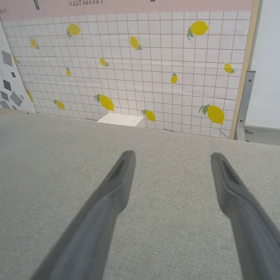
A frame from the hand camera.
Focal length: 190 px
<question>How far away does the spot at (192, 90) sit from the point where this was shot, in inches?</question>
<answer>34</answer>
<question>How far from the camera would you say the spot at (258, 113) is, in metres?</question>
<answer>0.96</answer>
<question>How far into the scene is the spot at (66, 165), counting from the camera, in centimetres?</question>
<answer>36</answer>
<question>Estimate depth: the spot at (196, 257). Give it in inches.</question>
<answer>8</answer>
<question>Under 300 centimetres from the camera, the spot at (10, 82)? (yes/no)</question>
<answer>yes</answer>
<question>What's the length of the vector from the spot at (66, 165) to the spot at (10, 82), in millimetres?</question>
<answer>1279</answer>
